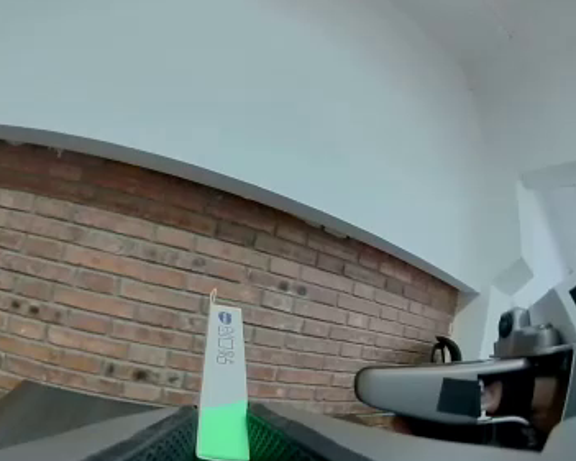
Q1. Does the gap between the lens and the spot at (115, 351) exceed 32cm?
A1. Yes.

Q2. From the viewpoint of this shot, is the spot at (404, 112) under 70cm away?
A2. No.

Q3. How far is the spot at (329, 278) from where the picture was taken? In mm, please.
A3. 899mm.

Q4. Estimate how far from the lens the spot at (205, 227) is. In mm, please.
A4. 709mm.

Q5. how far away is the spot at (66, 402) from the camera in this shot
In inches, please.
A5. 13.9in.

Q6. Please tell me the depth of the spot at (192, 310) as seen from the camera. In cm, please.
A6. 64.0cm.

